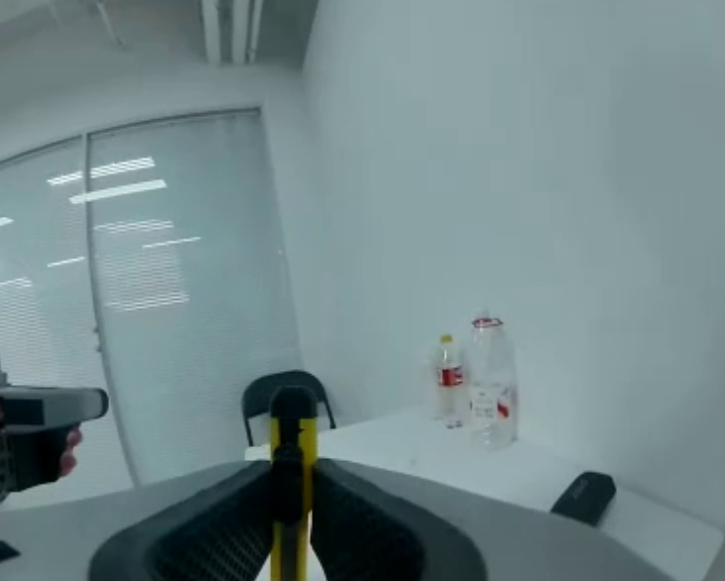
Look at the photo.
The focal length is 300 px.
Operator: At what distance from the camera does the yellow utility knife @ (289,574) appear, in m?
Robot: Its depth is about 0.080 meters.
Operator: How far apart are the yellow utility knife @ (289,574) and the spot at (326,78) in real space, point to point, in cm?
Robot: Around 177.8 centimeters.
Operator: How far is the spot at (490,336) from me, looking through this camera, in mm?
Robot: 642 millimeters.
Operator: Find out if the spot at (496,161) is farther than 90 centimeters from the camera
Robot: No
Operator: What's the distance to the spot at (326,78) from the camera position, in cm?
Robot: About 138.0 centimeters.
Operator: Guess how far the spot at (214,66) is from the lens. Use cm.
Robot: I'd say 157.2 centimeters.
